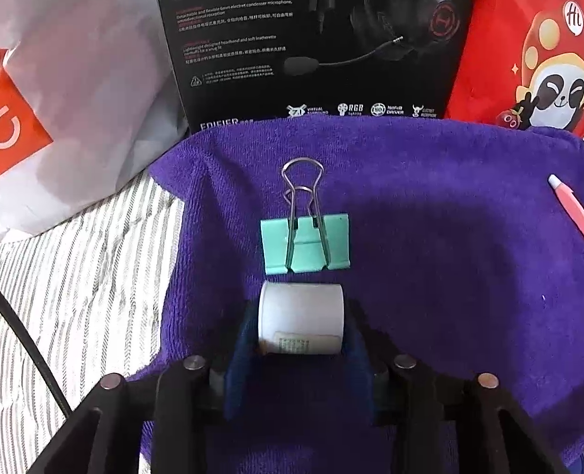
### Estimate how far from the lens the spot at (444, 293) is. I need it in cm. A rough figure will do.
Roughly 13 centimeters

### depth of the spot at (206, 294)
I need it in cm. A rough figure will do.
Roughly 11 centimeters

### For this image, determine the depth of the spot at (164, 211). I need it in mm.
Roughly 173 millimeters

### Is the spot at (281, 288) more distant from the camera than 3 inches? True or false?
True

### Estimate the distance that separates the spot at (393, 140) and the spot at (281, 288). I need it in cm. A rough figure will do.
Roughly 12 centimeters

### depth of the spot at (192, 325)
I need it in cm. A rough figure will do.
Roughly 10 centimeters

